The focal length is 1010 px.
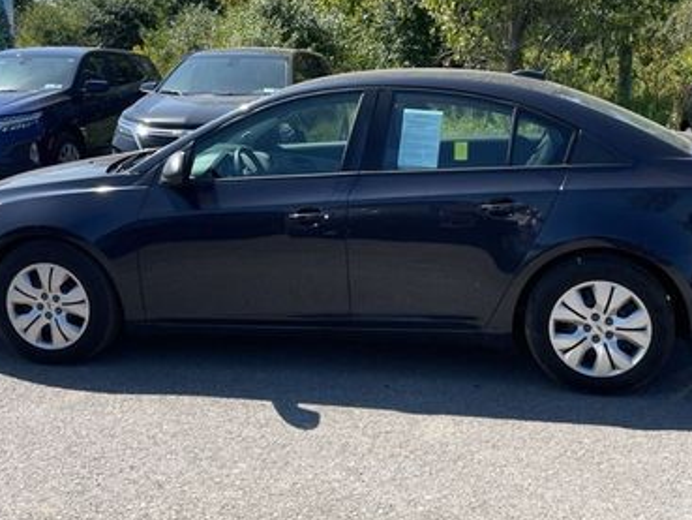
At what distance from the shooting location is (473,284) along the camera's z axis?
4895 mm

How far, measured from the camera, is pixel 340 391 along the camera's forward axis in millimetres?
4950

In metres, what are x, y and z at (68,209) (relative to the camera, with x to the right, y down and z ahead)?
(-1.44, -0.26, 5.25)

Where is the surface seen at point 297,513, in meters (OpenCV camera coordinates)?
(-0.17, 0.91, 3.69)

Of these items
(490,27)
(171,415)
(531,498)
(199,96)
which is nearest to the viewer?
(531,498)

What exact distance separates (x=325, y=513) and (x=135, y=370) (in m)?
1.91

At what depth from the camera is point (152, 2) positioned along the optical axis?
32476 mm

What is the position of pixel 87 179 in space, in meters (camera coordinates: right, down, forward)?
(-1.38, -0.43, 5.40)

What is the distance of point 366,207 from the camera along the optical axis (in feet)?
16.3

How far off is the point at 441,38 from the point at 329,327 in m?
12.8

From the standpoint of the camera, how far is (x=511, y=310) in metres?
4.89

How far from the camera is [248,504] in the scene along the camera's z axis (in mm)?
3762

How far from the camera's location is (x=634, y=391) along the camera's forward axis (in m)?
4.84

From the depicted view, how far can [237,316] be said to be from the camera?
5158 millimetres

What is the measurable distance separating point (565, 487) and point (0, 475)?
220cm

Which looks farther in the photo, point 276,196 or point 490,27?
point 490,27

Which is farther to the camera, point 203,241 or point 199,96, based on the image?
point 199,96

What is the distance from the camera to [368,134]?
16.8ft

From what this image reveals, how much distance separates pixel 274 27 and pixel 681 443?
49.7ft

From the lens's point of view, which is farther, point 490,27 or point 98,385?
point 490,27

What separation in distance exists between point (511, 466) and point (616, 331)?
1.06 metres

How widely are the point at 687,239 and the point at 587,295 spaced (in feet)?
1.75

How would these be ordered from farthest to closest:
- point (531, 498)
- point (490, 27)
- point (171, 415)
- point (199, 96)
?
point (490, 27) → point (199, 96) → point (171, 415) → point (531, 498)
